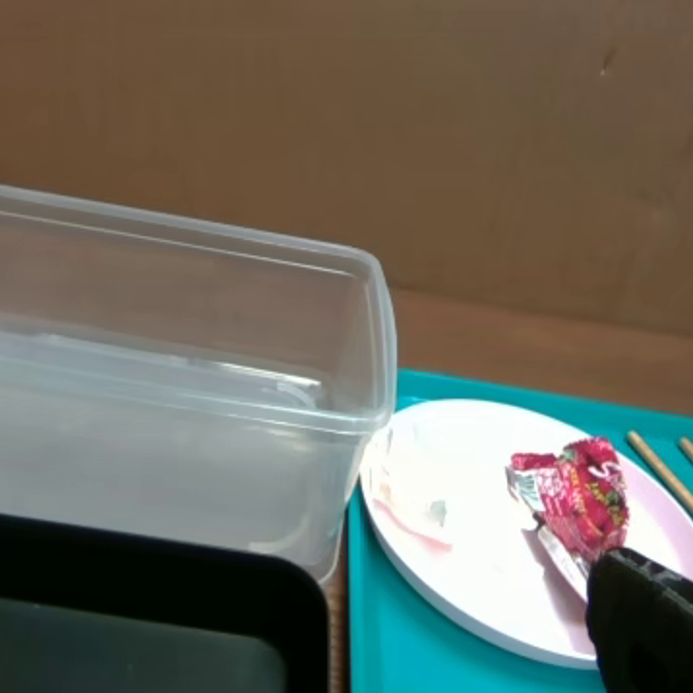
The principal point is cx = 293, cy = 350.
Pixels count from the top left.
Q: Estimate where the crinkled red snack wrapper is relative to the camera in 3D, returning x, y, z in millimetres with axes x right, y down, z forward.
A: [152, 73, 341]
